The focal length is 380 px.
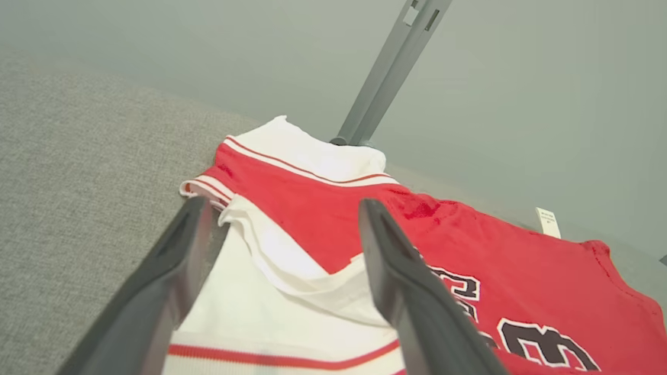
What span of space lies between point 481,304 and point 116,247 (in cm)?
23.4

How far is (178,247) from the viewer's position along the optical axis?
0.264 ft

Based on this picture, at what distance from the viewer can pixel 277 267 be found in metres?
0.181

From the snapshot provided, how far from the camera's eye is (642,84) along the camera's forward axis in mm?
776

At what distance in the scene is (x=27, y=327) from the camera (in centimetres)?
12.9

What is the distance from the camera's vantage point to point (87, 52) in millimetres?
555

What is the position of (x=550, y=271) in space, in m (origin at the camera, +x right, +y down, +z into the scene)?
(0.191, 0.074, 0.359)

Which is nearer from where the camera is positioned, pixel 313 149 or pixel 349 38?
pixel 313 149

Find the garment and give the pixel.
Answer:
(471,309)

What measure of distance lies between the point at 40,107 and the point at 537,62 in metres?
0.762

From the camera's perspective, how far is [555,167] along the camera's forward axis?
875 millimetres

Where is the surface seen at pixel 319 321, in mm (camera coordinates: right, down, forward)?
(-7, 64, 180)

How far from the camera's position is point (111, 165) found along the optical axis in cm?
21.6

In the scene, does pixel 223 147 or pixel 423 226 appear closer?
pixel 223 147

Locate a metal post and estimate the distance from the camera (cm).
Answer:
[418,27], 64.2 cm

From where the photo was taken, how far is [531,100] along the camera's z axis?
763 millimetres

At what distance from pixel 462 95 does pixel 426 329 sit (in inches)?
28.70

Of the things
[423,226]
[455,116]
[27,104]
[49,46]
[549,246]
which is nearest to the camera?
[27,104]

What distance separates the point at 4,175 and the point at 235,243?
0.133 meters
